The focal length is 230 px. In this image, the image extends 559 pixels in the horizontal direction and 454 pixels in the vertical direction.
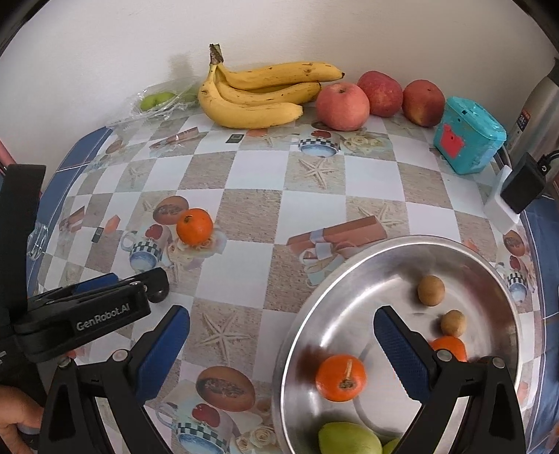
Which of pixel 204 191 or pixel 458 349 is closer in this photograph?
pixel 458 349

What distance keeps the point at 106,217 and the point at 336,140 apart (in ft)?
1.116

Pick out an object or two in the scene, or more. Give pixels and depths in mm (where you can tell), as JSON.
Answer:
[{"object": "bananas", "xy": [258, 98], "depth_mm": 299}, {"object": "metal bowl", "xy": [357, 260], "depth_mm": 158}, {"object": "teal box", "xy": [467, 140]}]

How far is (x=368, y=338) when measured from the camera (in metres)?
0.156

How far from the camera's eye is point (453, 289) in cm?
15.9

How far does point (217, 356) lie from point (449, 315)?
0.659 ft

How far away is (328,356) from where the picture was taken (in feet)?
0.499

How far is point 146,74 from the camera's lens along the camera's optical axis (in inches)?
13.76

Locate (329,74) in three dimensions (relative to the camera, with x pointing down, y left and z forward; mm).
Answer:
(-227, -73, 274)

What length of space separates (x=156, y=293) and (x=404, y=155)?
0.325 meters

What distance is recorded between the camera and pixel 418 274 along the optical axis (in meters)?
0.169

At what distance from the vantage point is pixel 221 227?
0.226 metres

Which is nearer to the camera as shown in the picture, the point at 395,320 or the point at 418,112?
the point at 395,320

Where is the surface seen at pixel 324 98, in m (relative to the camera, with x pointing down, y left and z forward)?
(-0.167, -0.057, 0.254)

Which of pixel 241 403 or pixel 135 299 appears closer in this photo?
pixel 135 299

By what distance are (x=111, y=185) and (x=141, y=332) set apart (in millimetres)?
251

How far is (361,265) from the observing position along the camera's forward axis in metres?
0.158

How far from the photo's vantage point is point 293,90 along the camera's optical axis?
0.288m
